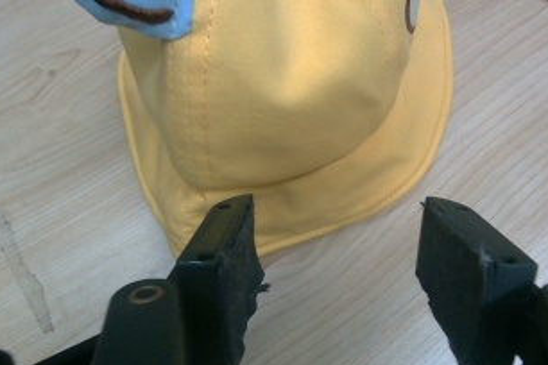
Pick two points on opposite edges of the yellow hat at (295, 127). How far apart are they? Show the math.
True span ≈ 16.9 cm
Endpoints: (126, 127), (443, 127)
Span in pixels = 443 − 126 = 317 px
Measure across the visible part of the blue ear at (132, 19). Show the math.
True span ≈ 2.4 cm
Endpoints: (97, 19), (190, 19)
Span in pixels = 190 − 97 = 93 px
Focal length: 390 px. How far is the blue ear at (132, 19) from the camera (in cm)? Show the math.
Distance = focal length × true span / span in pixels = 390 × 2.4 / 93 = 10.1 cm
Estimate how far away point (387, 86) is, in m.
0.149
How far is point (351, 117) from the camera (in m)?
0.144
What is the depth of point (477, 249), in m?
0.077
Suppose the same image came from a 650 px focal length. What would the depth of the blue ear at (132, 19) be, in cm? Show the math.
Distance = focal length × true span / span in pixels = 650 × 2.4 / 93 = 16.8 cm
